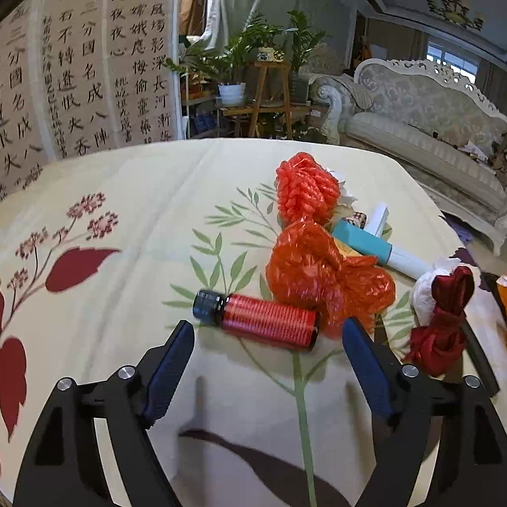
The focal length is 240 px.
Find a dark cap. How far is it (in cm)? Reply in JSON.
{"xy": [208, 307], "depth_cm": 13.1}
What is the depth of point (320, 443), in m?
0.097
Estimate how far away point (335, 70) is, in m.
2.749
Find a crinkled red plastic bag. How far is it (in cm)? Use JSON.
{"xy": [323, 273], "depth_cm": 13.0}
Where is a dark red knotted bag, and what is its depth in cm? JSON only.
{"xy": [444, 320], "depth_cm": 11.3}
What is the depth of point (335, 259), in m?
0.131
